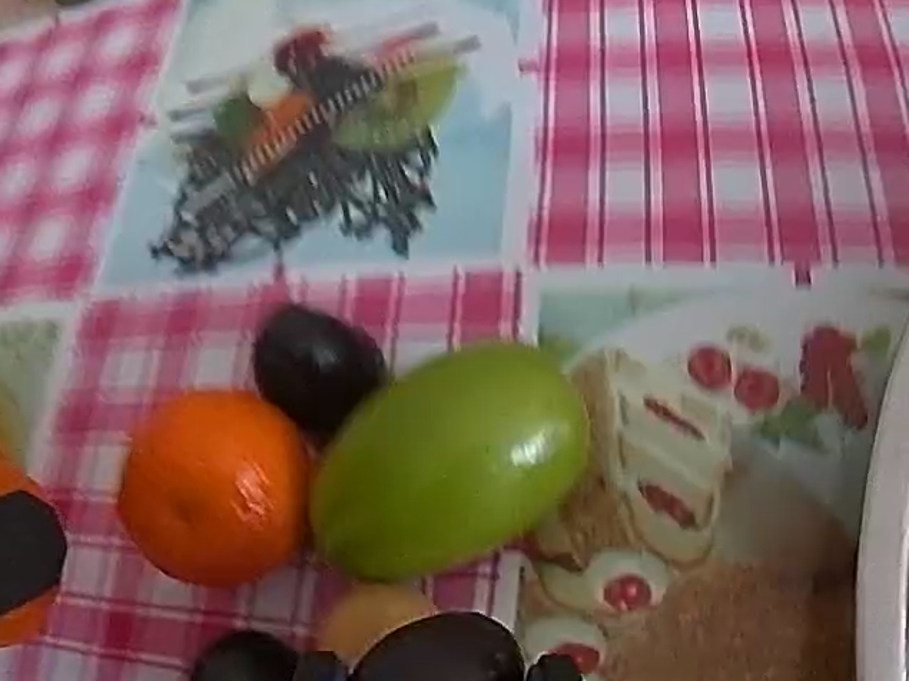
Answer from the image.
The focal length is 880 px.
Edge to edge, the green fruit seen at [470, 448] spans 0.035 m.
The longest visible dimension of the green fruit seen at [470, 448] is 0.055 m.
